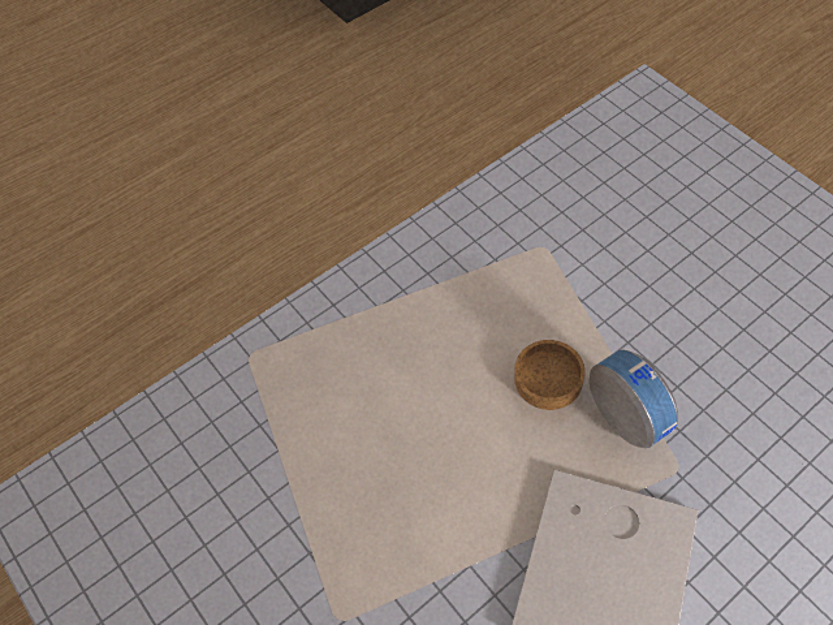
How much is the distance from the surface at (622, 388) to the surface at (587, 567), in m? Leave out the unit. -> 0.150
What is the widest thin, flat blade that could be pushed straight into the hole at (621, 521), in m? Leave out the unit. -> 0.030
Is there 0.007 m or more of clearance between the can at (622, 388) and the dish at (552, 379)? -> Yes.
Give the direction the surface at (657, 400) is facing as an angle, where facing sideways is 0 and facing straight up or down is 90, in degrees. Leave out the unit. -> 56
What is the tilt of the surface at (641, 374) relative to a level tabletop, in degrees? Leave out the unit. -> 1
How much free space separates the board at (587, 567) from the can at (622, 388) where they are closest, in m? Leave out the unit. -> 0.039
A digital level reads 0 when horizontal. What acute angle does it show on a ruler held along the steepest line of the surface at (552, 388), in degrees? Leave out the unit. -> 0
